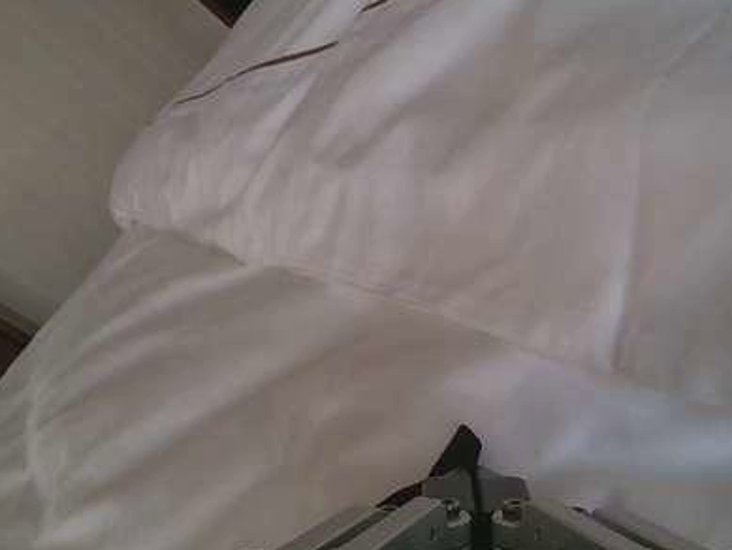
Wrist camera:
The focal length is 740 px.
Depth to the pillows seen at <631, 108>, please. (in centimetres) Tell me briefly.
The pillows seen at <631, 108> has a depth from the camera of 20.1cm.
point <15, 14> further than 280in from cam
No.
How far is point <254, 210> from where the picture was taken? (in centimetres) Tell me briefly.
Looking through the camera, point <254, 210> is about 55.8cm away.
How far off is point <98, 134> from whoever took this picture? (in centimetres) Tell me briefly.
In camera coordinates, point <98, 134> has a depth of 331.3cm.
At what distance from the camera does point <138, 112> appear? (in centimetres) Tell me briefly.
The camera sees point <138, 112> at a depth of 336.3cm.
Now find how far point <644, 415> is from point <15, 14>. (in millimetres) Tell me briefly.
The vector from point <15, 14> to point <644, 415> has a length of 3500mm.
